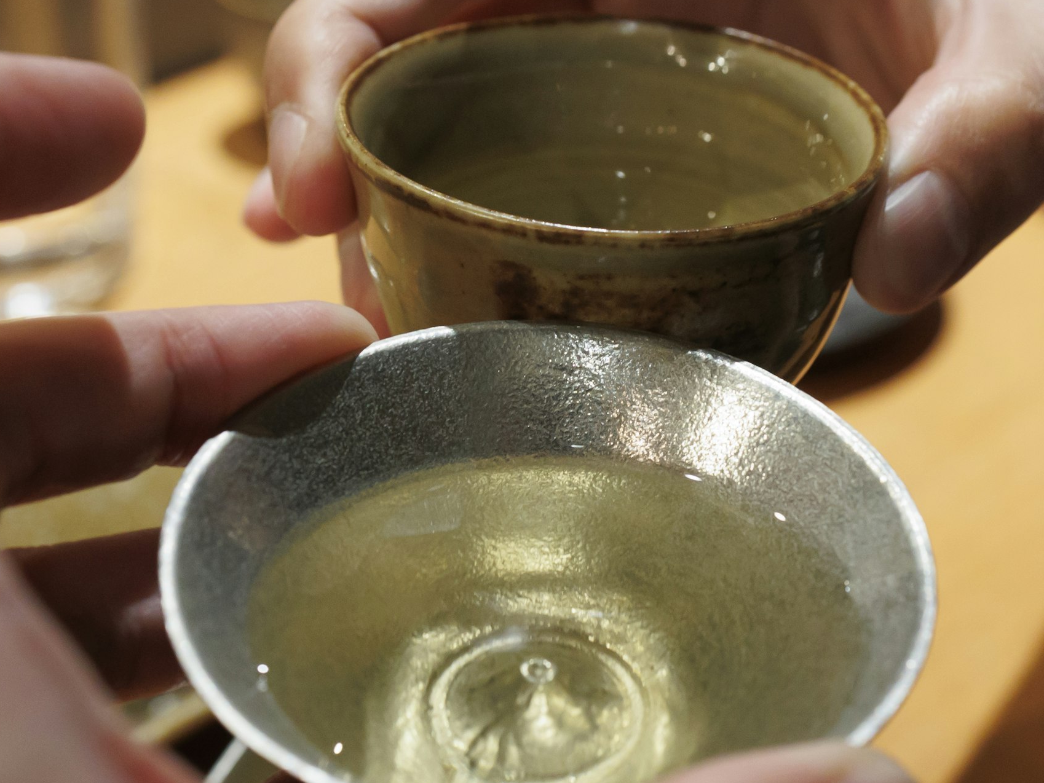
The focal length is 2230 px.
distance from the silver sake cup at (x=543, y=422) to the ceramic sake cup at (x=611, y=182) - 1.8 inches
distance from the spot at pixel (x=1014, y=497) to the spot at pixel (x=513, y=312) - 5.7 inches
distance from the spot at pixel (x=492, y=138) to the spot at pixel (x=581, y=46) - 0.6 inches
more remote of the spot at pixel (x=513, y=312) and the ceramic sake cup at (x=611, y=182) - the ceramic sake cup at (x=611, y=182)
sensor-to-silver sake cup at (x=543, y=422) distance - 9.9 inches
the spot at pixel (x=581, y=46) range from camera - 10.9 inches
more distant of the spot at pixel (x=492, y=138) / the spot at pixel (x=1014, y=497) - the spot at pixel (x=1014, y=497)
